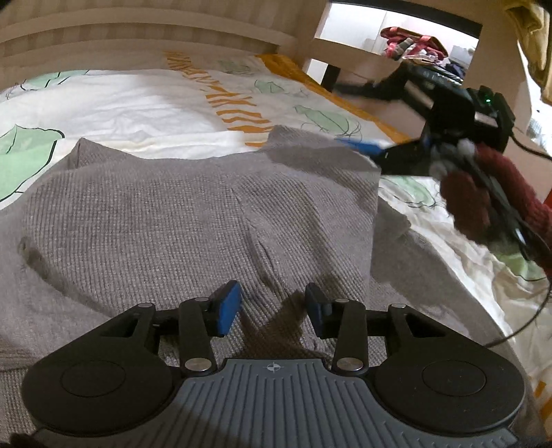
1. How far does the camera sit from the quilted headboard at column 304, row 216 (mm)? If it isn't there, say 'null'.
null
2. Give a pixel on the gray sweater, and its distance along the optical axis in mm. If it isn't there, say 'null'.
column 155, row 214, 148 mm
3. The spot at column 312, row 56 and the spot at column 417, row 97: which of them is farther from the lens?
The spot at column 312, row 56 is farther.
